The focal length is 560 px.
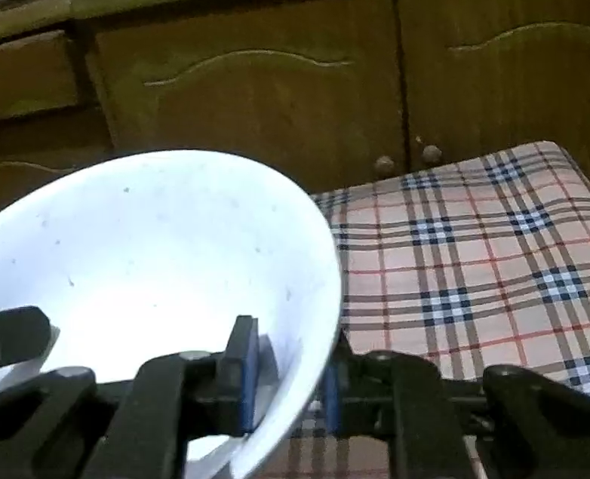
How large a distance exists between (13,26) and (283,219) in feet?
2.153

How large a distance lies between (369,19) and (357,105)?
0.106 m

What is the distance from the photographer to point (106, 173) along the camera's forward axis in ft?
0.625

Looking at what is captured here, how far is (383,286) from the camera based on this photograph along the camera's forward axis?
49.1cm

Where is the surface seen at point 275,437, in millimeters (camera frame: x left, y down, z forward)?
(4, 39, 106)

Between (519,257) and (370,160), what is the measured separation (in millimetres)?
268

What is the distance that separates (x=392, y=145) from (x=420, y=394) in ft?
2.047

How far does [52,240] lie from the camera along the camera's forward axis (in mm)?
191

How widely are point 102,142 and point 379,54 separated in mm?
391

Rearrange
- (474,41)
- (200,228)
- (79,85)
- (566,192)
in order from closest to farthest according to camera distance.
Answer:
(200,228), (566,192), (474,41), (79,85)

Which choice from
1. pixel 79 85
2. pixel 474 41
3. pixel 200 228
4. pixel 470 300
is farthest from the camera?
pixel 79 85

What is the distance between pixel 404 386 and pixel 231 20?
1.976 feet

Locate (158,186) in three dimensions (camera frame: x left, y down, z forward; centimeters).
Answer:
(4.7, -1.8, 18.9)

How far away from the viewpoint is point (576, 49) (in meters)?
0.584

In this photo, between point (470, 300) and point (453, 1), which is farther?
point (453, 1)

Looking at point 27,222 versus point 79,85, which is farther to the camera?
point 79,85

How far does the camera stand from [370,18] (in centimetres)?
59.8

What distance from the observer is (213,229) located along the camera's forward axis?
183 mm

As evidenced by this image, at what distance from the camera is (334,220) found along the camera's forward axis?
0.579m

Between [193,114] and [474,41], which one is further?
[193,114]

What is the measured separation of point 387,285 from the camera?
490 millimetres

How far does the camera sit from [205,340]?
0.183 meters

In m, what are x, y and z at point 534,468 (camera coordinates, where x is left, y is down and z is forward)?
(-0.030, 0.029, 0.061)
